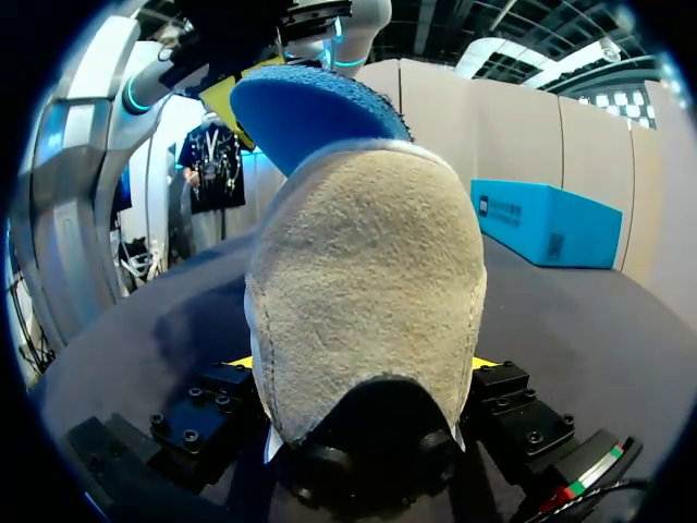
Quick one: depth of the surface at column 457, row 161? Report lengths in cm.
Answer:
Its depth is about 151 cm.
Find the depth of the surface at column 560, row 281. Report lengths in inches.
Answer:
It's 10 in away.
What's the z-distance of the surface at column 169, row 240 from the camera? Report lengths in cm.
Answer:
About 212 cm.
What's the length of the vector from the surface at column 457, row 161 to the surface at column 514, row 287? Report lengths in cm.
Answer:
Straight line: 160 cm.
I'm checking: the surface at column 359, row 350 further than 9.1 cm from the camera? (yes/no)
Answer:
No
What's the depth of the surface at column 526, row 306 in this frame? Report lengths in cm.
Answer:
20 cm.
